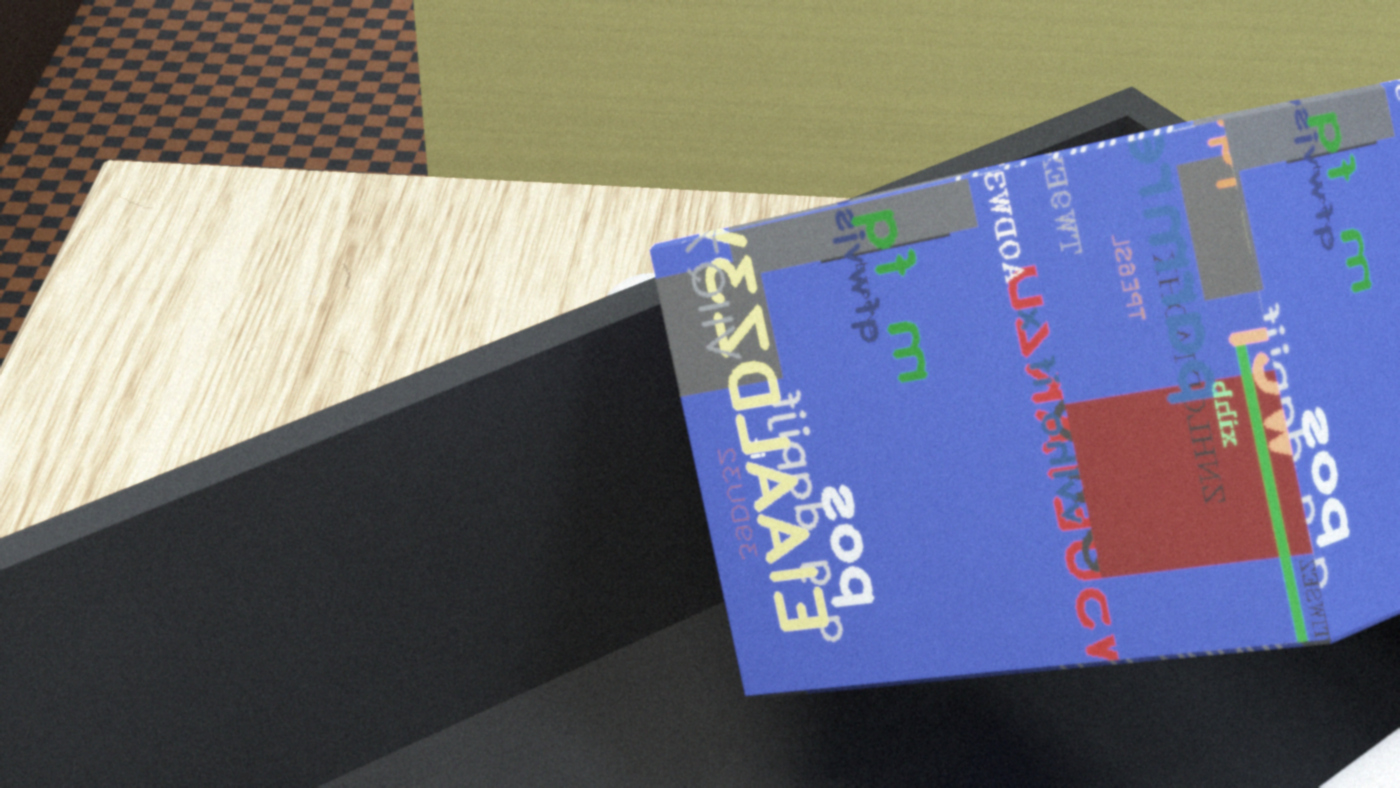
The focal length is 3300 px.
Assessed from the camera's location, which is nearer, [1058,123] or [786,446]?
[786,446]

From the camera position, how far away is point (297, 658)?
0.555m

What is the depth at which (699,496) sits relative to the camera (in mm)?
592

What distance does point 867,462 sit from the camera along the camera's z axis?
1.684 ft

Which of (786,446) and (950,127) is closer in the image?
(786,446)

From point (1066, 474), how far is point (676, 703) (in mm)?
123

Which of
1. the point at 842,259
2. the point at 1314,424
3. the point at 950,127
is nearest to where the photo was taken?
the point at 1314,424

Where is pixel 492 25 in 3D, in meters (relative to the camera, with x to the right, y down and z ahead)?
(-0.071, -0.125, 1.121)

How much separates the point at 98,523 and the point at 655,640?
0.123m

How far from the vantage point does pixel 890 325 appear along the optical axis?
1.659ft

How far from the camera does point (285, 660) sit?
0.553 m

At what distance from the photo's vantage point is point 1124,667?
59.3cm

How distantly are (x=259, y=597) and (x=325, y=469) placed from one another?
0.081ft

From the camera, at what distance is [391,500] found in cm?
54.9

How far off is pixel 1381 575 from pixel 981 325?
7.0cm

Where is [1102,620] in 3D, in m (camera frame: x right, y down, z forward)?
(0.060, 0.034, 0.489)

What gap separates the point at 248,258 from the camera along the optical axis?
27.99 inches

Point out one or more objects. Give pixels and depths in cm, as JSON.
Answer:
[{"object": "box", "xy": [1057, 405], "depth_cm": 48.8}]
